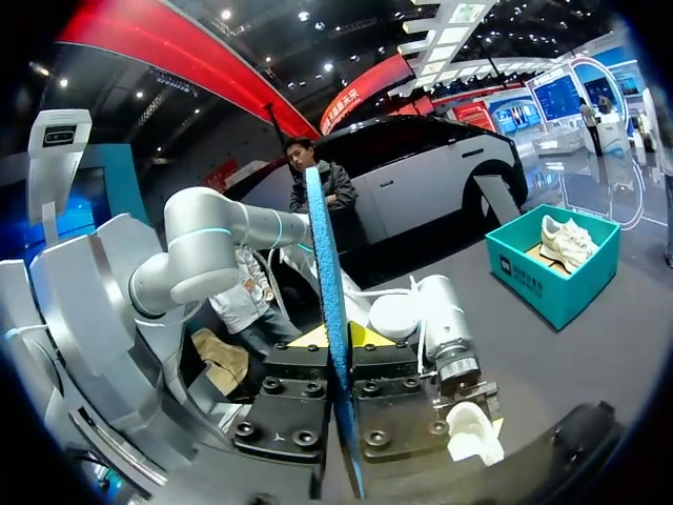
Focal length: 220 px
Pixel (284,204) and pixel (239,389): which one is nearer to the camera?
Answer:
Pixel (239,389).
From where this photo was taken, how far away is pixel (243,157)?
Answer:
Approximately 5.11 meters.
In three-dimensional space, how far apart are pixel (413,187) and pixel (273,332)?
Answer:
Approximately 2.09 meters.
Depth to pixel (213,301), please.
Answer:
Approximately 1.19 meters.
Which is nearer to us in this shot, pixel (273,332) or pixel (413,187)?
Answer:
Pixel (273,332).
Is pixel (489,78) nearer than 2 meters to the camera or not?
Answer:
No.
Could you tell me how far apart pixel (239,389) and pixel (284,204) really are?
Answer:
Approximately 2.19 meters.
